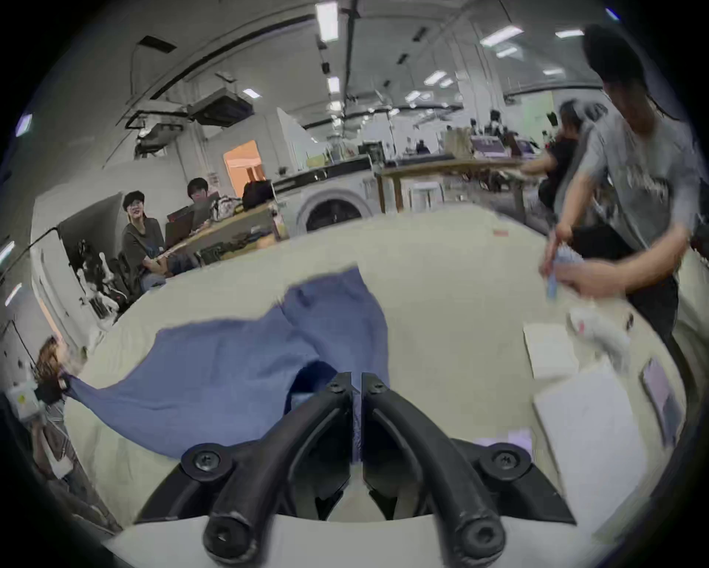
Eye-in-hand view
What depth would a depth sensor at the camera report for the spot at pixel [505, 282]? I need it in millimetres. No need to be exact.
approximately 340 mm
What is the depth value of the spot at pixel [318, 271]? I need it in millimetres. No need to be exact.
approximately 567 mm
What is the direct line distance between the spot at pixel [318, 271] and the spot at pixel [255, 175]? I need it in millimetres. No need to be exact.
approximately 6215 mm
Estimate the distance from the camera to the spot at pixel [451, 405]. I need it in millimetres. No need to be exact.
approximately 194 mm
